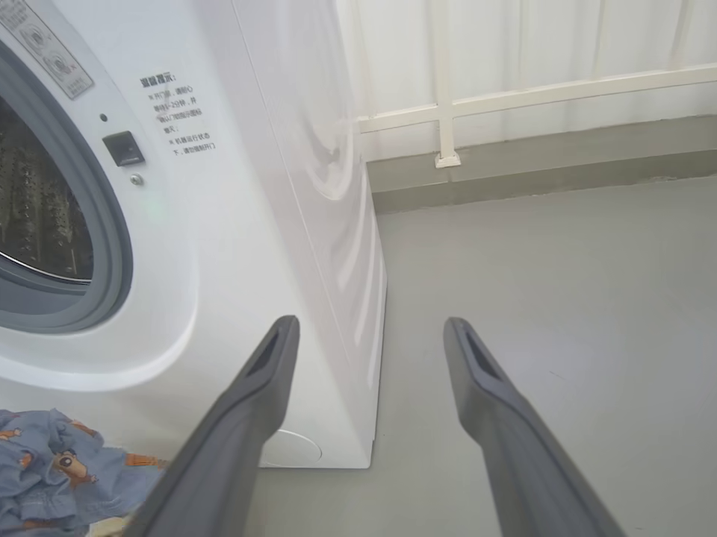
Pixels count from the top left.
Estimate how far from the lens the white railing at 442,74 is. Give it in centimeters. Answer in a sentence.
Along the camera's viewing axis, the white railing at 442,74 is 86.9 cm out.
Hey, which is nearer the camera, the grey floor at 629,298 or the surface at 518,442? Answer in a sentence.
Of the grey floor at 629,298 and the surface at 518,442, the shallower in depth is the surface at 518,442.
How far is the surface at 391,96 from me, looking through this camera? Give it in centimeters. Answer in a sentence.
Looking through the camera, the surface at 391,96 is about 94.5 cm away.
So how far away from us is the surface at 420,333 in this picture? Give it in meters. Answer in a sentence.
Measured from the camera, the surface at 420,333 is 0.657 m away.
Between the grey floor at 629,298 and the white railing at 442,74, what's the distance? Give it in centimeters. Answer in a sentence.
Measured point to point, the grey floor at 629,298 and the white railing at 442,74 are 63.0 cm apart.
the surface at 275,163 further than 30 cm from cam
No
